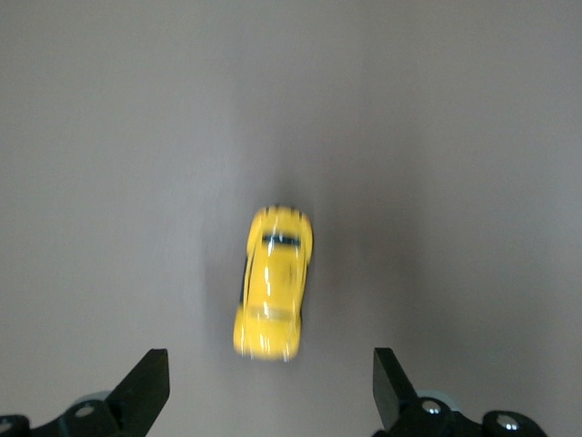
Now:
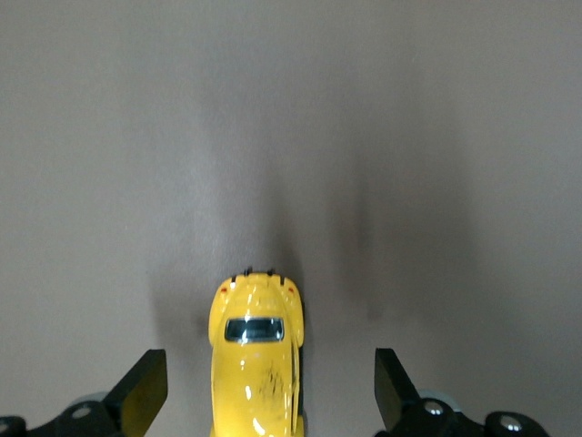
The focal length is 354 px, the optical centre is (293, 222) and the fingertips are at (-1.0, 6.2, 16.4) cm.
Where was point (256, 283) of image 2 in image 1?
[283, 213]
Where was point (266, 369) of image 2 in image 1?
[288, 264]
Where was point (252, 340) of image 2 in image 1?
[281, 244]
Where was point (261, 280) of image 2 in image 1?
[287, 212]
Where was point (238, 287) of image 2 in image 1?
[270, 213]
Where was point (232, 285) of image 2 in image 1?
[266, 211]
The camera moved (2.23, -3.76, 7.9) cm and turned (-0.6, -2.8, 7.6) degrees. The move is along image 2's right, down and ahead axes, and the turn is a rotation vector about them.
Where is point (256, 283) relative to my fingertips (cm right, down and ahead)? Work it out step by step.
Same point in image 1: (283, 213)
Lens distortion: small
Corrected for the turn = (283, 213) rotated by (0.6, 2.8, -7.6) degrees = (299, 210)
Parallax in y = 210 - 283 = -73 px
Pixels from centre = 210 - 222 = -12 px
Depth = (focal length * move down - pixels from centre * move ahead) / parallax = (354 * (-3.76) - (-12) * 7.9) / (-73) = (-1331.04 - (-94.8)) / (-73) = -1236.24 / (-73) = 16.9 cm
Right of the camera = (x - centre x) * depth / focal length = (256 - 293) * 16.9 / 354 = -1.8 cm
Down from the camera = (y - centre y) * depth / focal length = (283 - 222) * 16.9 / 354 = 2.9 cm
Offset = (right, down, depth) - fingertips = (-1.8, 2.9, 16.9) - (-1.0, 6.2, 16.4) = (-0.8, -3.3, 0.5) cm
Between the fingers? no
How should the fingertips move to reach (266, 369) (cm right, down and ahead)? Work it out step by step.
Same point in image 1: (288, 264)
Lens distortion: small
Corrected for the turn = (288, 264) rotated by (0.6, 2.8, -7.6) degrees = (311, 259)
Parallax in y = 259 - 369 = -110 px
Pixels from centre = 259 - 222 = 37 px
Depth = (focal length * move down - pixels from centre * move ahead) / parallax = (354 * (-3.76) - 37 * 7.9) / (-110) = (-1331.04 - 292.3) / (-110) = -1623.34 / (-110) = 14.8 cm
Right of the camera = (x - centre x) * depth / focal length = (266 - 293) * 14.8 / 354 = -1.1 cm
Down from the camera = (y - centre y) * depth / focal length = (369 - 222) * 14.8 / 354 = 6.1 cm
Offset = (right, down, depth) - fingertips = (-1.1, 6.1, 14.8) - (-1.0, 6.2, 16.4) = (-0.1, -0.1, -1.6) cm
Between the fingers? yes
